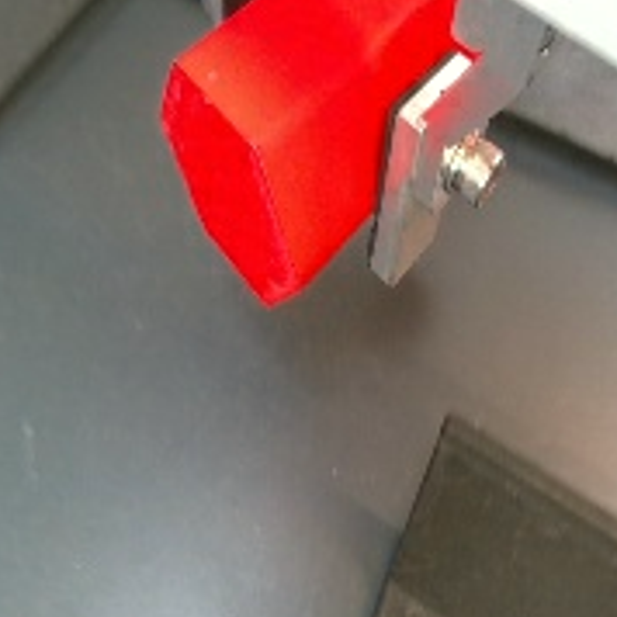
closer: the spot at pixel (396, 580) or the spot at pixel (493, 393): spot at pixel (396, 580)
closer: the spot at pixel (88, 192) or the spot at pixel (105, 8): spot at pixel (88, 192)
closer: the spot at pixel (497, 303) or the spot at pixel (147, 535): spot at pixel (147, 535)
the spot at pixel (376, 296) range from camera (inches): 7.9
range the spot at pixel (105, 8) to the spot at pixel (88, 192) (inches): 3.5
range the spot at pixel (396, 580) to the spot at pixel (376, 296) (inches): 3.0
